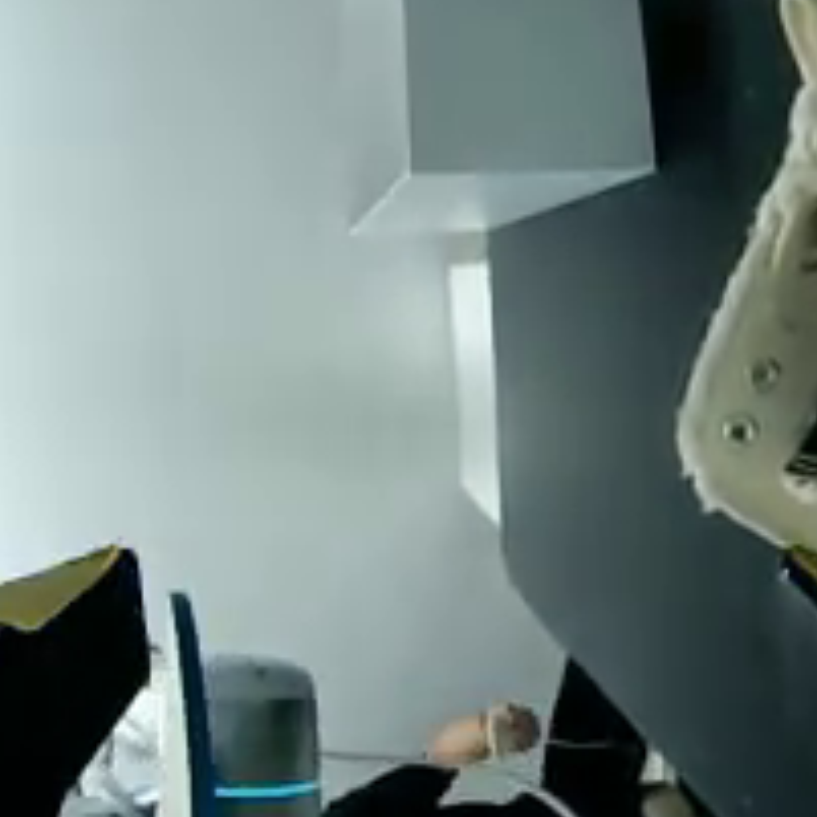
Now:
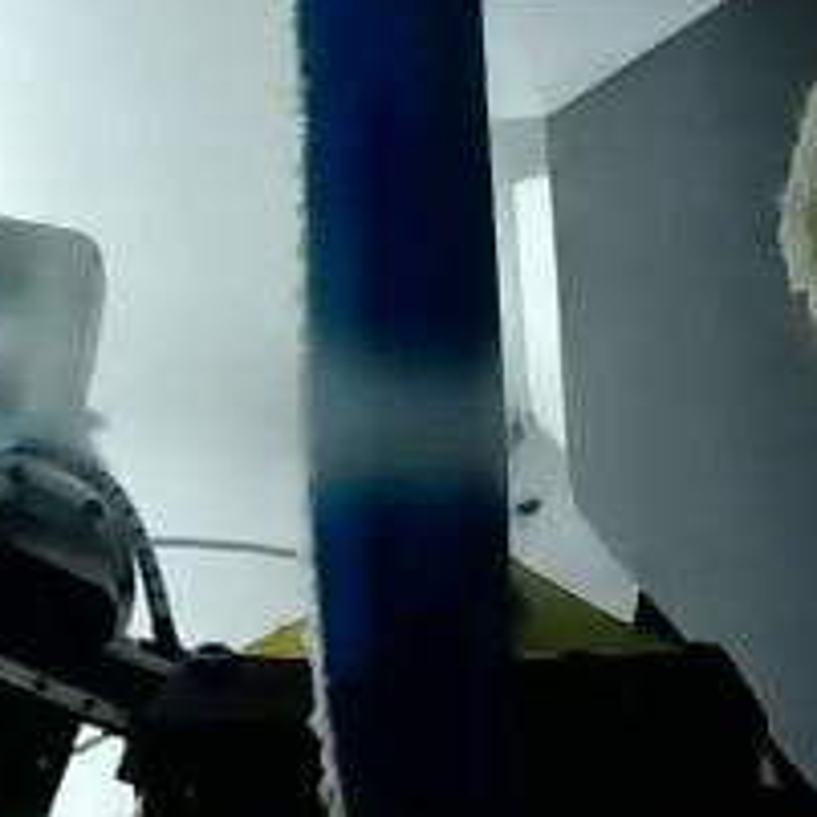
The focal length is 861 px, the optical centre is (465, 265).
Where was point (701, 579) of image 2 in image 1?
[615, 653]
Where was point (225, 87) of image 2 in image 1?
[175, 171]
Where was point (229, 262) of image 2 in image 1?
[174, 341]
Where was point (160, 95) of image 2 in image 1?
[113, 176]
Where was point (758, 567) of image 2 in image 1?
[668, 646]
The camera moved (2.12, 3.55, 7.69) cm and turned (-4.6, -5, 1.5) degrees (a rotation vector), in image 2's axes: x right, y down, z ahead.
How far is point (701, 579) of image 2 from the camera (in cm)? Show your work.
Same point in image 1: (615, 653)
Lens distortion: too large to triangulate
Depth by eye ~ 47.3 cm
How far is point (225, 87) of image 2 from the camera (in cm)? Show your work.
Same point in image 1: (175, 171)
Lens distortion: too large to triangulate
Depth by eye ~ 152.2 cm
